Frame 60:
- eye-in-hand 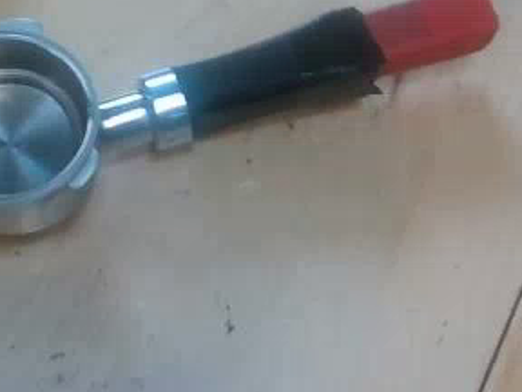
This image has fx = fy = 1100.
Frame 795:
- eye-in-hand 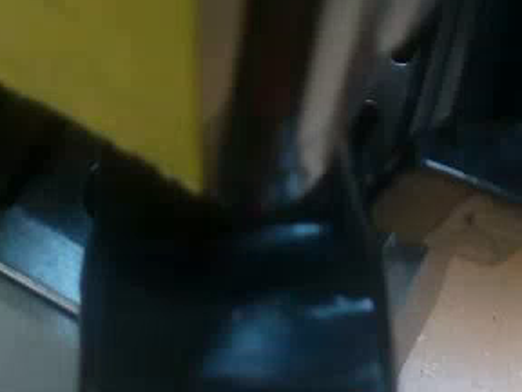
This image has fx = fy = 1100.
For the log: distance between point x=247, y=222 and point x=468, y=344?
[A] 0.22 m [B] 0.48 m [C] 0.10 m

[A] 0.22 m

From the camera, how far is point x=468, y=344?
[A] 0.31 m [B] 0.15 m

[A] 0.31 m

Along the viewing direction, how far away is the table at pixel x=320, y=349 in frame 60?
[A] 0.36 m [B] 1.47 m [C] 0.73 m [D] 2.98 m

[A] 0.36 m

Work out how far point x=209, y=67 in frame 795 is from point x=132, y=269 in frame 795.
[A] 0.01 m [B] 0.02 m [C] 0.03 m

[C] 0.03 m

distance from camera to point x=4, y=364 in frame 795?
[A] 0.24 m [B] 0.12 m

[A] 0.24 m

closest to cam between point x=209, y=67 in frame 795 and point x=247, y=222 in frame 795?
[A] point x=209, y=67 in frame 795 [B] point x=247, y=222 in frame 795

[A] point x=209, y=67 in frame 795

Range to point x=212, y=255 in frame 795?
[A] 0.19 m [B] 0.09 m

[B] 0.09 m

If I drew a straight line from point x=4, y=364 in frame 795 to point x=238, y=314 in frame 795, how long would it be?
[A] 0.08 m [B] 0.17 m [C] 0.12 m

[B] 0.17 m

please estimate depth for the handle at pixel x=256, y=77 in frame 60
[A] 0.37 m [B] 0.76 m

[A] 0.37 m

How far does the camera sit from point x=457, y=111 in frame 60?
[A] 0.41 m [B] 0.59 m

[A] 0.41 m

